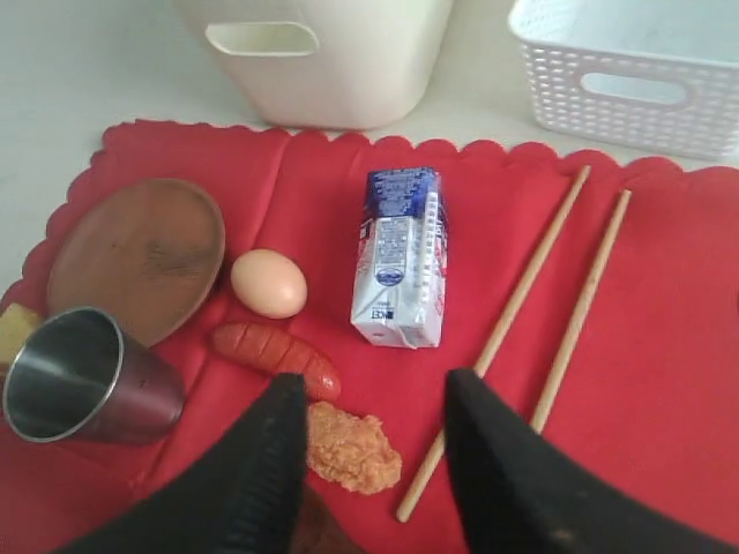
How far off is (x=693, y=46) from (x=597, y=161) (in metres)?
0.11

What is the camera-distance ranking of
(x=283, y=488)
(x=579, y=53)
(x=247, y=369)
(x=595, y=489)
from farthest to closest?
1. (x=247, y=369)
2. (x=579, y=53)
3. (x=283, y=488)
4. (x=595, y=489)

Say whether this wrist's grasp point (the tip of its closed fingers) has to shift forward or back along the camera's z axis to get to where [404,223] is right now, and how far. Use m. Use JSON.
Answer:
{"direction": "forward", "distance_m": 0.213}

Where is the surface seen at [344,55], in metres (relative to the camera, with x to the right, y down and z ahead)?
(-0.014, -0.126, 0.363)

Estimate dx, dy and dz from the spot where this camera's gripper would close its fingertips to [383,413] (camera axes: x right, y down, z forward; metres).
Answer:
(0.008, 0.060, 0.215)

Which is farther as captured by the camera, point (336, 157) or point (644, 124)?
point (336, 157)

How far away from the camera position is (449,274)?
1.190 feet

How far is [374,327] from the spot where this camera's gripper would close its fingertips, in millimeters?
199

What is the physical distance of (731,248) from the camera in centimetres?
32.1

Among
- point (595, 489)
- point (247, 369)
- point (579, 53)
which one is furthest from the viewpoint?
point (247, 369)

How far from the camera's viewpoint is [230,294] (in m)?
0.41

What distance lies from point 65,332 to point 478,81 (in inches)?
13.13

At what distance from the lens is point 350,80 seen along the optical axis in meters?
0.38

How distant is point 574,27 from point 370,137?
0.17 meters

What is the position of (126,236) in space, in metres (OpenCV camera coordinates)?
(-0.191, -0.015, 0.453)

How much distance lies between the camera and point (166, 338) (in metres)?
0.40

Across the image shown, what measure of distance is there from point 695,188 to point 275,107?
11.71 inches

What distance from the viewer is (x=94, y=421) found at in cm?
31.4

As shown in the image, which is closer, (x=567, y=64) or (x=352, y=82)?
(x=567, y=64)

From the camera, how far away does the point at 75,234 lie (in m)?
0.47

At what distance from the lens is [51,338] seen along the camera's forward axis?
34.8 cm

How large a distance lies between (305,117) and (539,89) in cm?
17.8

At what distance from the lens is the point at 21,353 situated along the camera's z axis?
0.34 m

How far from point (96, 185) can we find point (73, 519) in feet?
0.90

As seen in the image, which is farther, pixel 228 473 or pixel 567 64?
pixel 567 64

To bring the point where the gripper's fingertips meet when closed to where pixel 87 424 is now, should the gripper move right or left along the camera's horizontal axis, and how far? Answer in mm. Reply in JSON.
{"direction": "left", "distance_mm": 154}

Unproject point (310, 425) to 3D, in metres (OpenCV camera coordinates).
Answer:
(-0.032, 0.096, 0.321)
